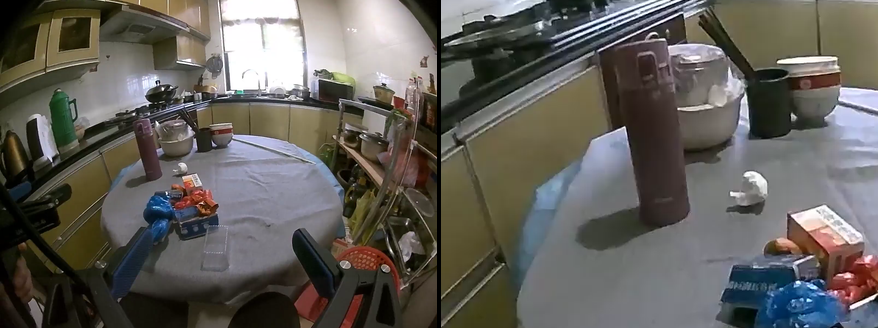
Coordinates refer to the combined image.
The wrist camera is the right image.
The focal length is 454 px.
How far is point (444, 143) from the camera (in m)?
0.62
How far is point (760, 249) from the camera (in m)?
0.49
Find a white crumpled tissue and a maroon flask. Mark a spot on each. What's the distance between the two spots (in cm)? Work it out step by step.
White crumpled tissue: pixel (751, 191), depth ≈ 54.6 cm
Maroon flask: pixel (650, 132), depth ≈ 50.7 cm
Difference in the image plane ≈ 14.3 cm
Depth difference = 54.6 - 50.7 = 3.9 cm
Straight-line distance = sqrt(difference in the image plane^2 + depth difference^2) = sqrt(14.3^2 + 3.9^2) = 14.8 cm
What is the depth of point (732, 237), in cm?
51.3
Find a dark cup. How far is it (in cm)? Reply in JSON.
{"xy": [769, 103], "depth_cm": 71.6}
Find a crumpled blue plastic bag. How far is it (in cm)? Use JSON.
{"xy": [797, 324], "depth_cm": 29.1}
